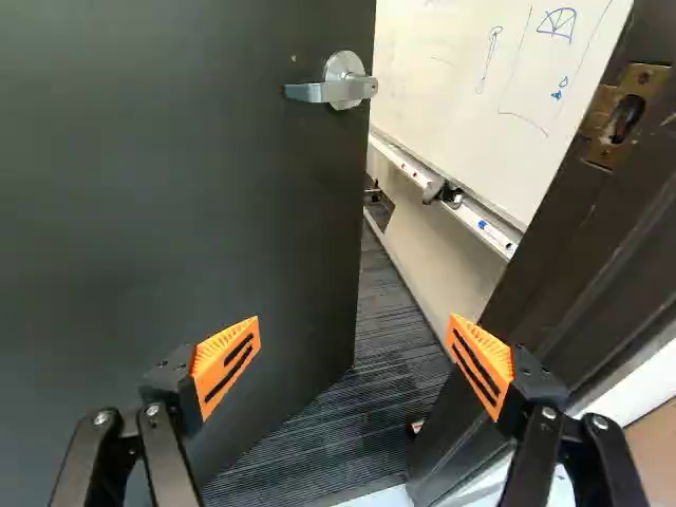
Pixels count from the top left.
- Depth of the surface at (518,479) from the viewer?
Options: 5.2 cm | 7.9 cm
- 7.9 cm
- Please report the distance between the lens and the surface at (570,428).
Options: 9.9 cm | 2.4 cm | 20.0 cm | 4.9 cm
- 9.9 cm
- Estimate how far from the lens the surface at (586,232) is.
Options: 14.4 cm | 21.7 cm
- 21.7 cm
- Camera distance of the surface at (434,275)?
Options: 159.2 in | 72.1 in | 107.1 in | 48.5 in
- 48.5 in
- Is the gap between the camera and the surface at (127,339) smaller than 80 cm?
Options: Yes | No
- Yes
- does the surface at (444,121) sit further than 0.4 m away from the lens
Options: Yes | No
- Yes
